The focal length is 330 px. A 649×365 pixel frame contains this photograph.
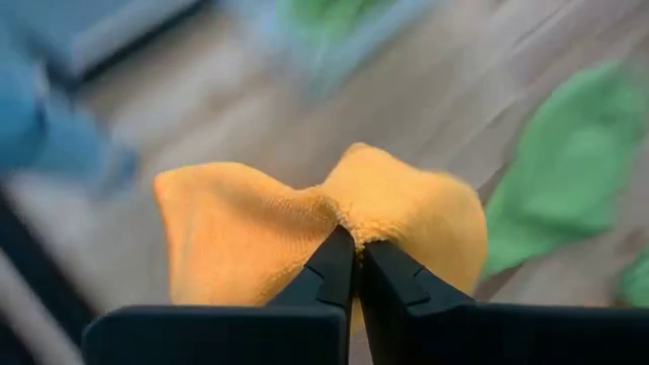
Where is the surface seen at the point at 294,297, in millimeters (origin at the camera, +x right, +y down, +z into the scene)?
(-6, 21, 61)

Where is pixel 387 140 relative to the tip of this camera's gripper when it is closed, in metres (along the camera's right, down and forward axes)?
(0.053, -0.066, 0.229)

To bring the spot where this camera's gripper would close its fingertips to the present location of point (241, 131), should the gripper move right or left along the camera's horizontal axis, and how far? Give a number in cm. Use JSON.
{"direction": "left", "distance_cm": 9.4}

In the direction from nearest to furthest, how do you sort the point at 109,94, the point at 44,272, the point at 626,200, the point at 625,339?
1. the point at 625,339
2. the point at 44,272
3. the point at 109,94
4. the point at 626,200

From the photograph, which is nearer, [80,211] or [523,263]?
[80,211]

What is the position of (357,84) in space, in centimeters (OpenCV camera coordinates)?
(3.2, -10.6, 34.4)

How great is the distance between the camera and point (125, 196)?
1.001 feet

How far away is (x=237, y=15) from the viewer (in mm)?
340

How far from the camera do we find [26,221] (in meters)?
0.294

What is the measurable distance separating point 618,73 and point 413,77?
0.662 feet

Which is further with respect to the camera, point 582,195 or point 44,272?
point 582,195

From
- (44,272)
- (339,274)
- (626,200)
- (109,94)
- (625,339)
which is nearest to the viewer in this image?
(625,339)

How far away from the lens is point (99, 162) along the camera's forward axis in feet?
0.969

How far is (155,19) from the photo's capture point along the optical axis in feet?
1.084

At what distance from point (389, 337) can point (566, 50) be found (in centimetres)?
44.8

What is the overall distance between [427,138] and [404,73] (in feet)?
0.245

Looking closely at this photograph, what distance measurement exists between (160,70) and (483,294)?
0.391m

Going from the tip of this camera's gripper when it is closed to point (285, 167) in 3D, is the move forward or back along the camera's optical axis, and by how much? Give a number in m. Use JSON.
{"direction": "forward", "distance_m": 0.214}

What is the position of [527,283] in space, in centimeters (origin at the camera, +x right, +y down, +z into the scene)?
(20.4, 9.9, 33.0)

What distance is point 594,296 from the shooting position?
1.100 feet

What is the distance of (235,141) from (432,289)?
11.36 inches

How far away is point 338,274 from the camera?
0.231 feet

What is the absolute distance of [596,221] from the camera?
0.312 m

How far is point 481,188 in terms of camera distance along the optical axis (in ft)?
1.118

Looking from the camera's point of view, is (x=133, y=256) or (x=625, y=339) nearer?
(x=625, y=339)

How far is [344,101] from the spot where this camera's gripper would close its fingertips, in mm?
253

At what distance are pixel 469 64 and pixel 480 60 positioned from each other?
0.015 meters
